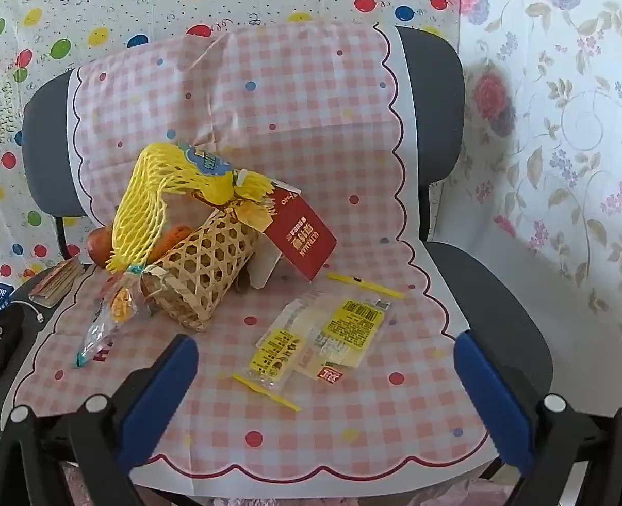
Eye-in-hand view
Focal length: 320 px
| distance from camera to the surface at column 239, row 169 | 18 inches |
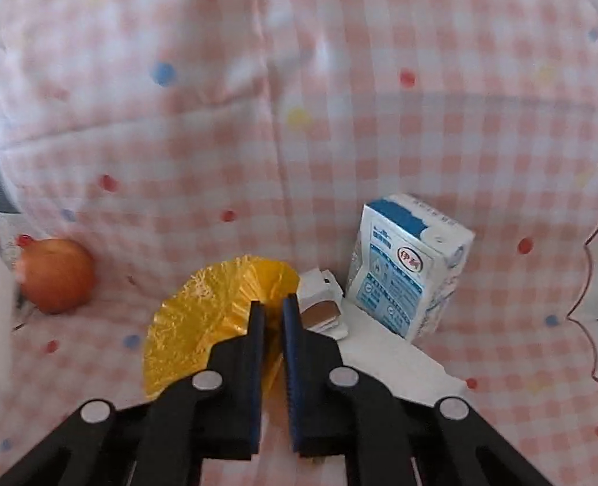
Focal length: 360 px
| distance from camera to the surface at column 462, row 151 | 9 inches |
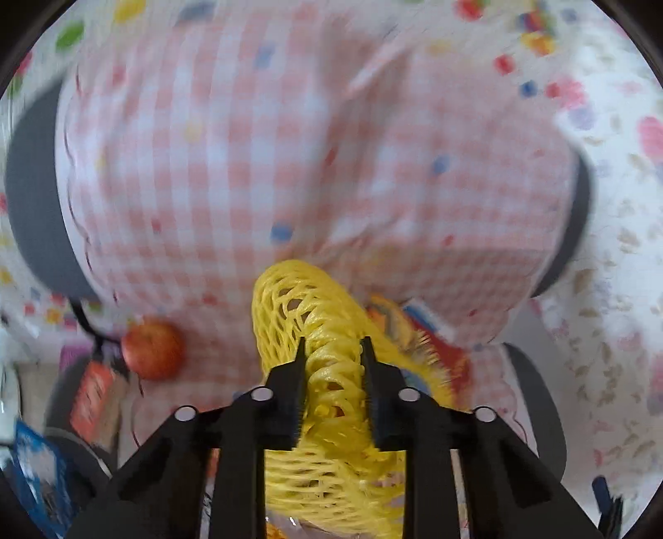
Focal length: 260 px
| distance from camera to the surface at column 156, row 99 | 4 inches |
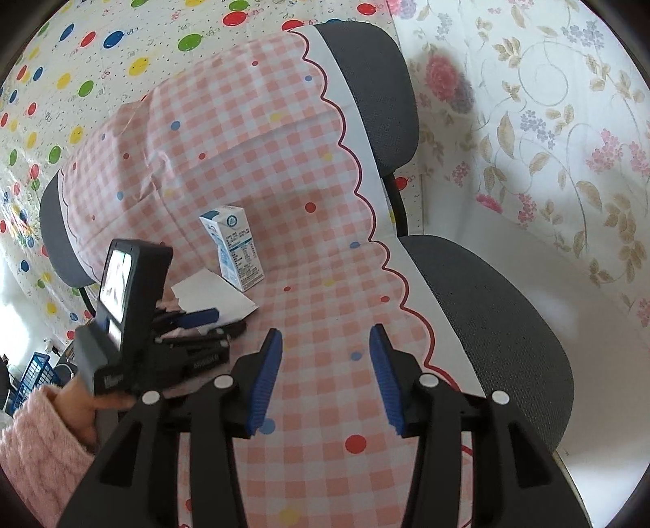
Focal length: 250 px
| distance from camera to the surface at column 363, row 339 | 9 inches |
